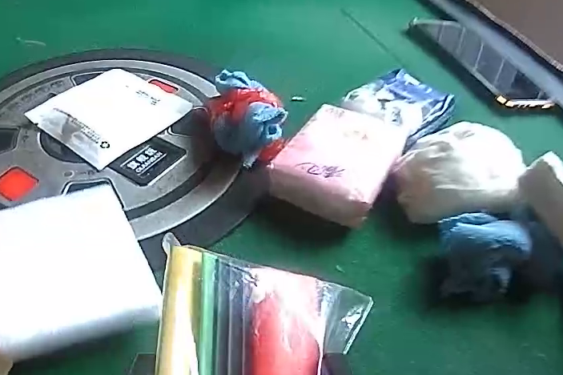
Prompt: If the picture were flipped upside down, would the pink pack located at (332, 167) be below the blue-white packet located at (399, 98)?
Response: No

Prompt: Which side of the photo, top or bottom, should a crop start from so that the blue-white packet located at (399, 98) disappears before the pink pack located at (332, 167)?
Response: Top

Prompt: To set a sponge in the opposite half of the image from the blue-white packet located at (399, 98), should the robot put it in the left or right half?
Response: Left

